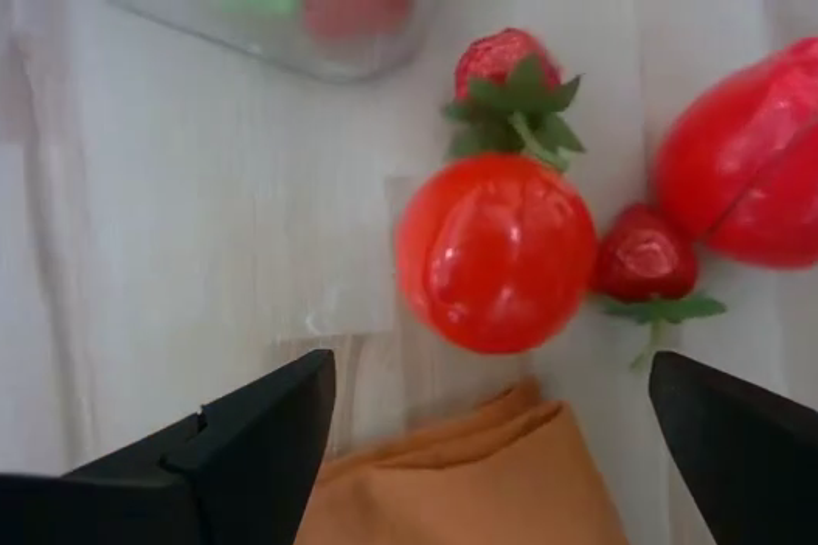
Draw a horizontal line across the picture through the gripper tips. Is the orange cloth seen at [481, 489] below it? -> yes
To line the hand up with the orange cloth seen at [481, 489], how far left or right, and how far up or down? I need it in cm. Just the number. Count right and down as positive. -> (-0.1, +4.8)
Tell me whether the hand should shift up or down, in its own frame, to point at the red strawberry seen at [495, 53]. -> up
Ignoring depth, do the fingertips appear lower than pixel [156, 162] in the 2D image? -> yes
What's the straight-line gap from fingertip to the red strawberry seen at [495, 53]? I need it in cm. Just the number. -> 8.5
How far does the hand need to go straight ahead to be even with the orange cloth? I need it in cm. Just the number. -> 1.8
